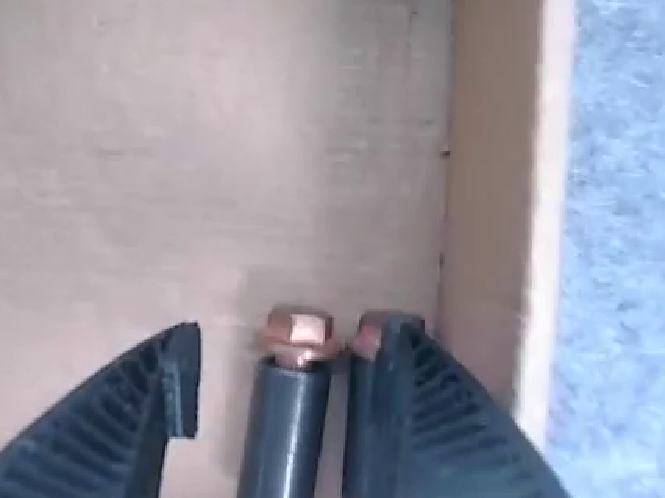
the surface at (356, 49) vs the surface at (405, 475) farther: The surface at (356, 49).
depth of the surface at (213, 423): 178 mm.
the surface at (356, 49) distance from the surface at (615, 333): 92 mm.
depth at the surface at (462, 122): 163 mm.
camera depth of the surface at (163, 247): 179 mm.
the surface at (353, 456) distance from viewpoint: 161 mm.
depth at the surface at (615, 333): 169 mm.
line length the surface at (213, 423) to the surface at (353, 456): 39 mm.
